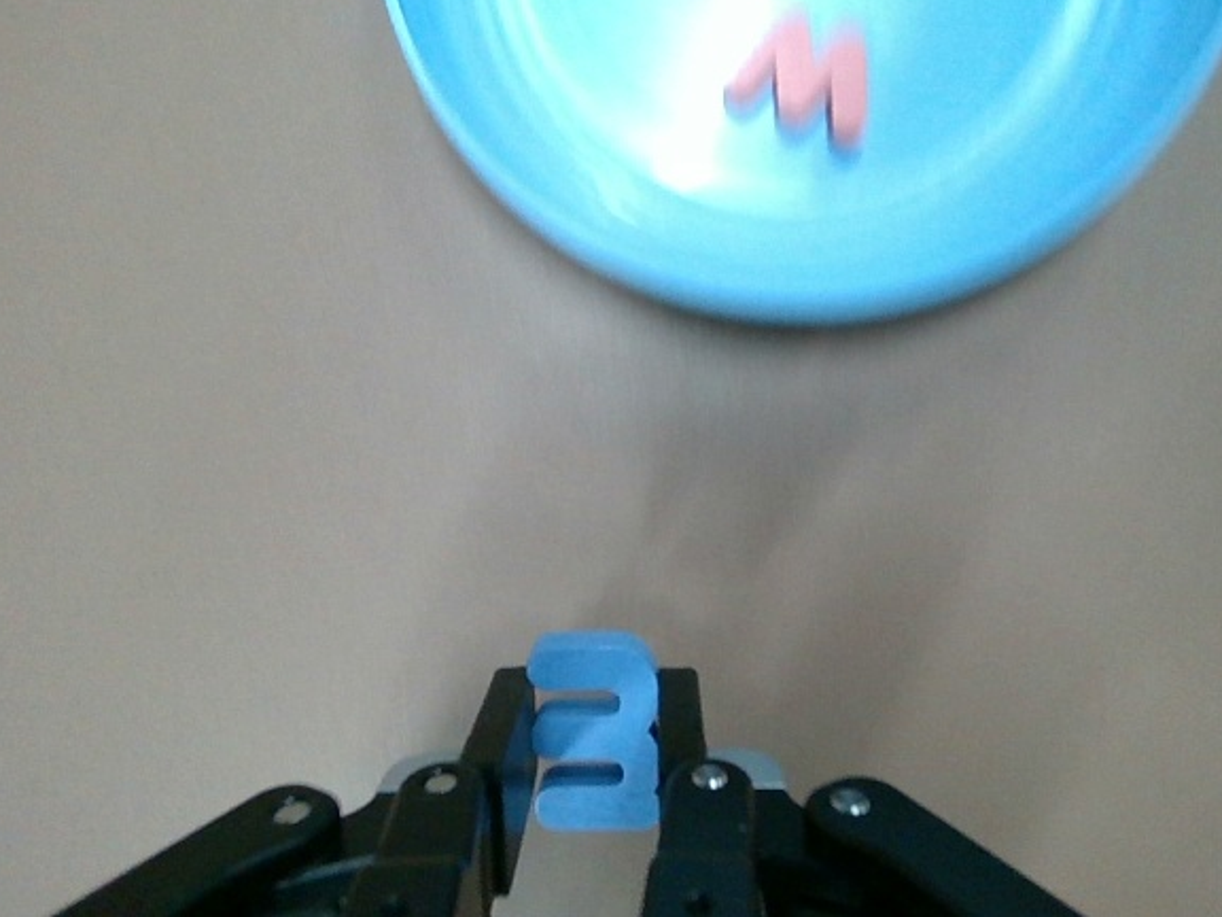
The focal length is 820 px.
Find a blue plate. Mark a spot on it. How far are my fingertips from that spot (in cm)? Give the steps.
Where the fingertips would meet: pixel (595, 710), depth ~ 16.4 cm
Blue plate: pixel (1042, 37), depth ~ 19.9 cm
Forward = object depth - fingertip depth = 19.9 - 16.4 = 3.5 cm
Right of the fingertips ~ 10.7 cm
Down from the fingertips ~ -15.1 cm
Distance = sqrt(forward**2 + right**2 + down**2) = sqrt(3.5**2 + 10.7**2 + (-15.1)**2) = 18.8 cm
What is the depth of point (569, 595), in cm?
21.6
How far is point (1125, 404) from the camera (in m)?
0.21
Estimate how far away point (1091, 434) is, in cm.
20.8
